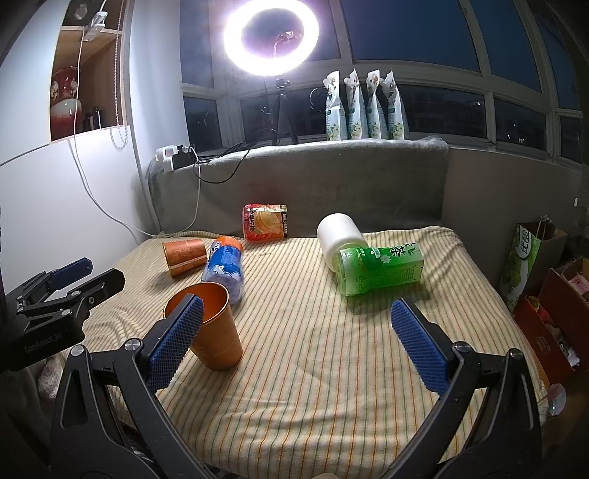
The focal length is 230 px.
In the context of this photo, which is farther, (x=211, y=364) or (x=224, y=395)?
(x=211, y=364)

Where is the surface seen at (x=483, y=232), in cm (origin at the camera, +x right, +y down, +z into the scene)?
(50.4, -0.3, 45.5)

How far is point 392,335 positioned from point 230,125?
1.337m

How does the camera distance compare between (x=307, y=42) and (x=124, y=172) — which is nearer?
(x=307, y=42)

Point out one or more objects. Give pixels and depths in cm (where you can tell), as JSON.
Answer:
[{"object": "grey-covered ledge", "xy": [331, 155], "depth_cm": 47.6}, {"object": "red vase", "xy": [64, 99]}, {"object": "power strip", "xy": [172, 155], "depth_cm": 57.2}, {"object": "wide bay window", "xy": [423, 44]}, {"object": "yellow striped cloth", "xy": [331, 368], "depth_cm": 20.4}]

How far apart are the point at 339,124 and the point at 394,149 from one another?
0.723 ft

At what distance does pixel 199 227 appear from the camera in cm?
61.6

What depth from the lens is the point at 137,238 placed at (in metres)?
0.618

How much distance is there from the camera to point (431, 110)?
3.187ft

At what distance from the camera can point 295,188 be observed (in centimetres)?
52.3

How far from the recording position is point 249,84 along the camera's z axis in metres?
1.097

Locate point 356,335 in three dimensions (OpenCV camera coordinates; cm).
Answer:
(7.1, 11.9, 23.9)

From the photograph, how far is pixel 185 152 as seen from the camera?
0.611 metres

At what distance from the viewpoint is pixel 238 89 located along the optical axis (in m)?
1.114

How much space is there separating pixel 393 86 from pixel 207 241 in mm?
686

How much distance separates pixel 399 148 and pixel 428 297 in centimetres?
32.3

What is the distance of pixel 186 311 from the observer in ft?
0.291

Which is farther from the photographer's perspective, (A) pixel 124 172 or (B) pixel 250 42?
(A) pixel 124 172
